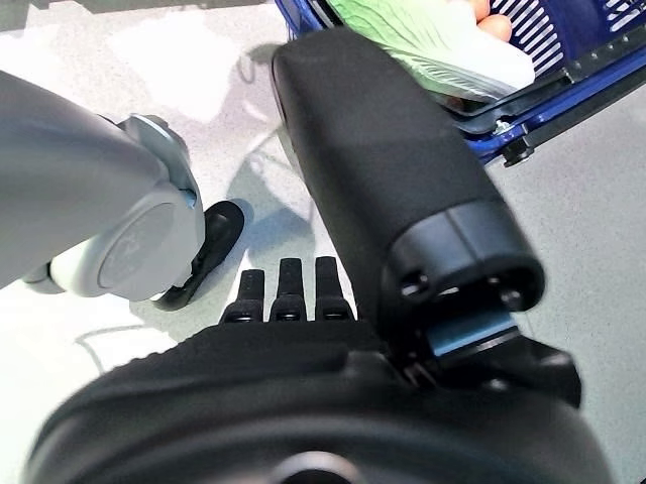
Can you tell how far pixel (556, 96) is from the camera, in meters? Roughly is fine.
0.21 meters
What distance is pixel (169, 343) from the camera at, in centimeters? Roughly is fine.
47 centimeters
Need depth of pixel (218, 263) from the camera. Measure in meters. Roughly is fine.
0.48 meters
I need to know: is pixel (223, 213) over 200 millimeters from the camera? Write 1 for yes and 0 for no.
1
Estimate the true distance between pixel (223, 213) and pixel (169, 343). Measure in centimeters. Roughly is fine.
22 centimeters
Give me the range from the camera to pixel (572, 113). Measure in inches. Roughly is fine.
9 inches
